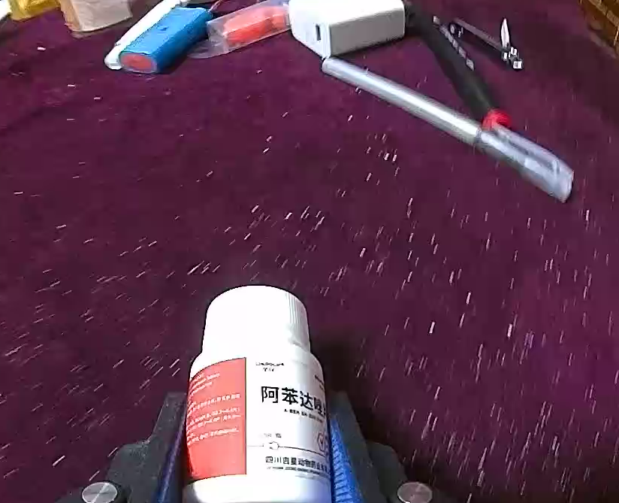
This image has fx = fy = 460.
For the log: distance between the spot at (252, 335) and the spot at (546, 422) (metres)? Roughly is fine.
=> 0.10 metres.
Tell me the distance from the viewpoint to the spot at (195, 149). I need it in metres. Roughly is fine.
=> 0.21 metres.
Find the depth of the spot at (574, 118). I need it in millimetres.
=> 204 millimetres.
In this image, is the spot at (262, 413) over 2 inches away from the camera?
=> Yes.
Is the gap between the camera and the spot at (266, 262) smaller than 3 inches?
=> No.
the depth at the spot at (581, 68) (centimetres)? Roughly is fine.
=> 21 centimetres.
